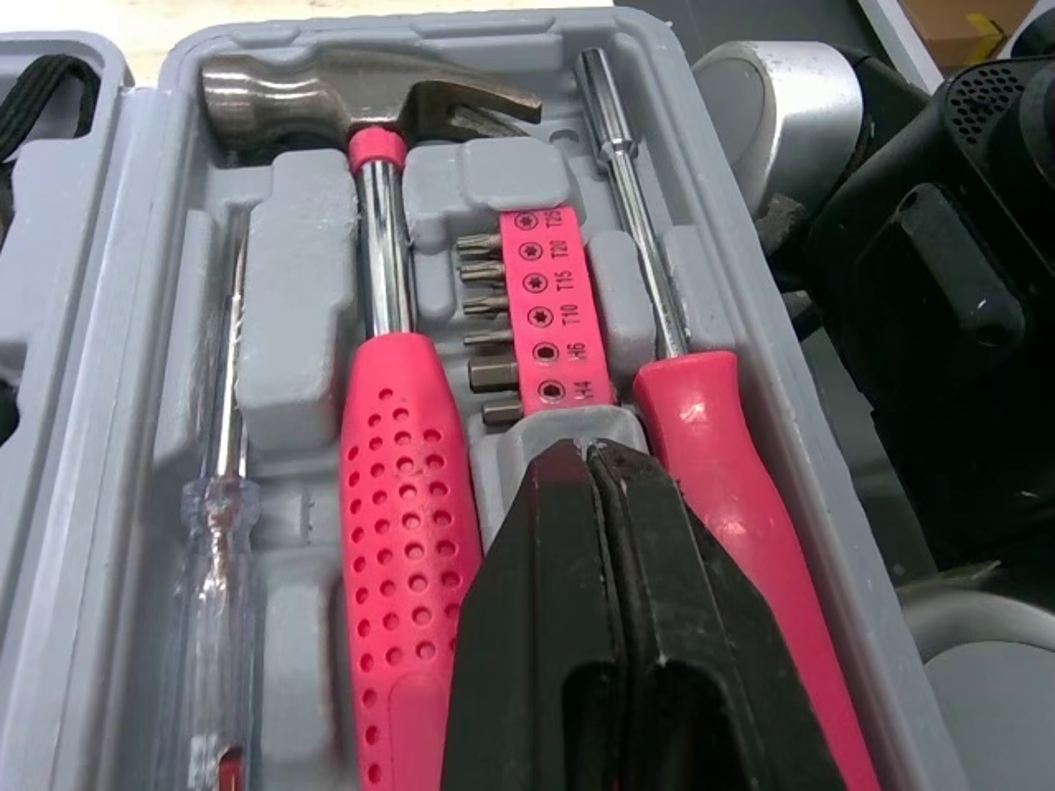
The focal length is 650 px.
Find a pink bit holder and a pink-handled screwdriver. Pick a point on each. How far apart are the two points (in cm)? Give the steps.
Pink bit holder: pixel (544, 305), depth ≈ 11.7 cm
Pink-handled screwdriver: pixel (726, 482), depth ≈ 10.4 cm
Difference in the image plane ≈ 4.2 cm
Depth difference = 11.7 − 10.4 = 1.3 cm
Distance = √(difference in the image plane² + depth difference²) = √(4.2² + 1.3²) = 4.4 cm
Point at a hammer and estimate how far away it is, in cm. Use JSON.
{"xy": [371, 104], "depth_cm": 14.0}
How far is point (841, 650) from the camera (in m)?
0.097
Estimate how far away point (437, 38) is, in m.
0.148
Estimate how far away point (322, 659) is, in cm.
9.4
